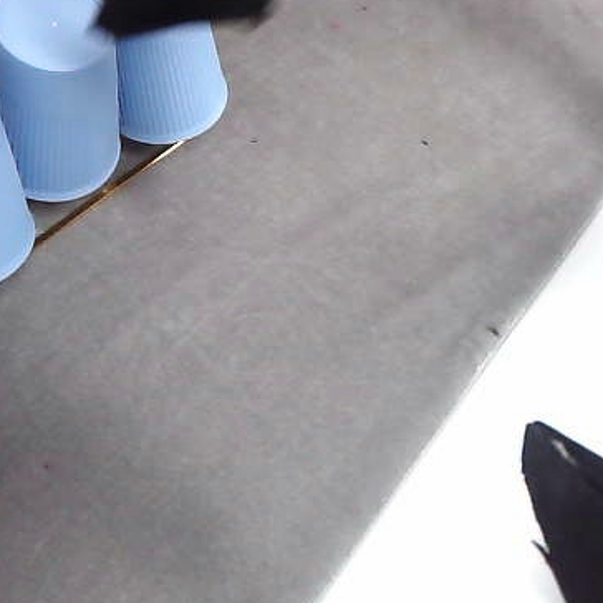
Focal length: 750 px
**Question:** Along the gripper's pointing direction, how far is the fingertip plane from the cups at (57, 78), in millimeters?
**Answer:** 267 mm

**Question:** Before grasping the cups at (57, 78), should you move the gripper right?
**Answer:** no

